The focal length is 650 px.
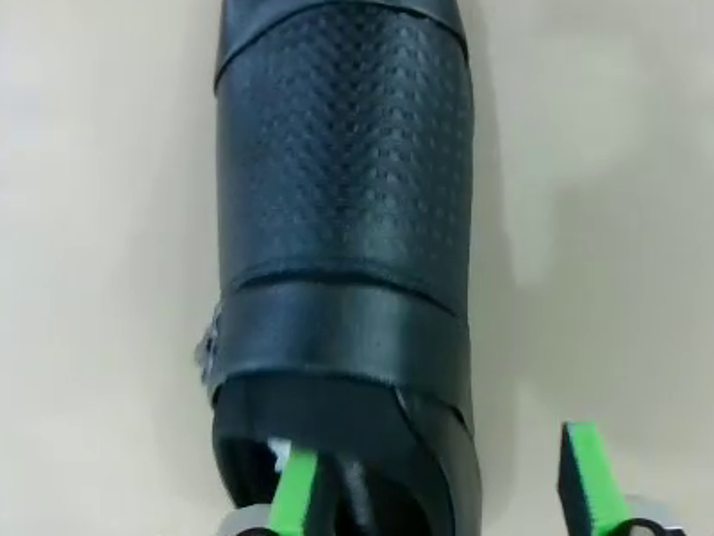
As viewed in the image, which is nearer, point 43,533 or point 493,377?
point 493,377

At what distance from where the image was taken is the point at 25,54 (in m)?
0.251

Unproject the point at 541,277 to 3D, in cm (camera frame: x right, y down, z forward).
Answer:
(6.3, 0.3, 21.7)

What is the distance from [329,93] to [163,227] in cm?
11.7

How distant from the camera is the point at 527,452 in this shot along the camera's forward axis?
0.238 m

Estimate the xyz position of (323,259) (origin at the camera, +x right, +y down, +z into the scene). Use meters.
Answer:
(-0.008, -0.002, 0.157)

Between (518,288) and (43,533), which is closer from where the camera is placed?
(518,288)

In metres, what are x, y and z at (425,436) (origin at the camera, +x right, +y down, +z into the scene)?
(0.015, 0.039, 0.145)

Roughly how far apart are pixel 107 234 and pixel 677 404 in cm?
23.8

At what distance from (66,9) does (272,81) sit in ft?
0.419

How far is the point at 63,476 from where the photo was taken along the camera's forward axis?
0.324 m

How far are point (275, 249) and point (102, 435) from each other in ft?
0.645

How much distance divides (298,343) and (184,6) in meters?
0.146

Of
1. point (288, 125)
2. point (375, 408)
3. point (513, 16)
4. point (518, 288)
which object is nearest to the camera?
point (375, 408)

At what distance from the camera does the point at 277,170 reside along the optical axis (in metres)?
0.169

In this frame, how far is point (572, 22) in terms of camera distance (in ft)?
0.619

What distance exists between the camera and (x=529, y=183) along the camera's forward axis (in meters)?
0.208

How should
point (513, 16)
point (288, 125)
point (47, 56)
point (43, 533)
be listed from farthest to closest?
point (43, 533)
point (47, 56)
point (513, 16)
point (288, 125)

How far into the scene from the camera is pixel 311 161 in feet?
0.539

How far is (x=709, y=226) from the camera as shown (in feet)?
0.636

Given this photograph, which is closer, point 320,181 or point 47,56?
point 320,181

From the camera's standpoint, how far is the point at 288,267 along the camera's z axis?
6.28 inches

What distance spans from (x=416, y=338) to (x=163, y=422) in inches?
6.99
